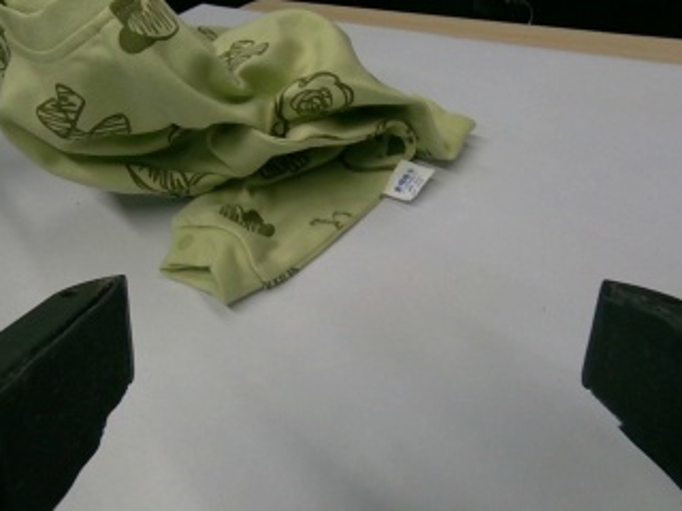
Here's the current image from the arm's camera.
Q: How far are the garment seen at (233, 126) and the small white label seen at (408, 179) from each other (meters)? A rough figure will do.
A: 0.10 m
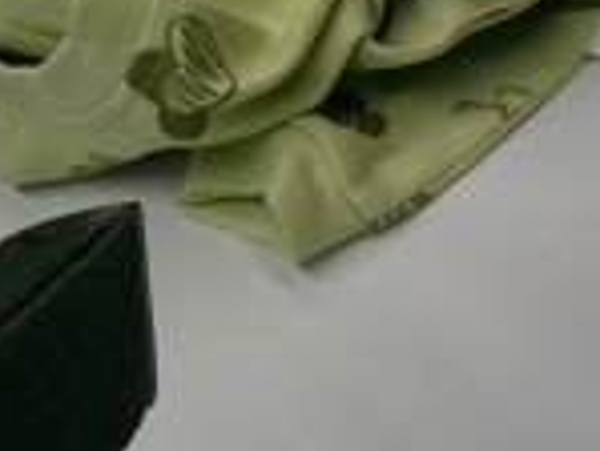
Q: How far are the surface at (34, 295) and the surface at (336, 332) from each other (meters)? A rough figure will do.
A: 0.14 m
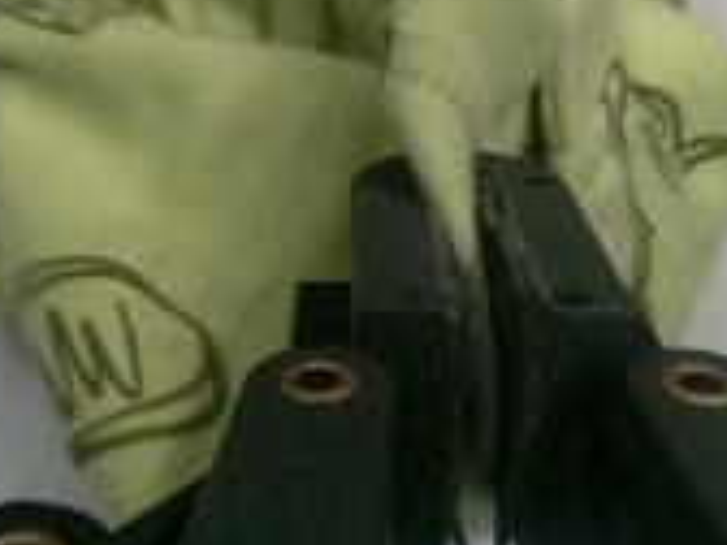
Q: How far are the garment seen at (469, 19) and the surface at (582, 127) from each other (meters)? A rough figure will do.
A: 0.04 m
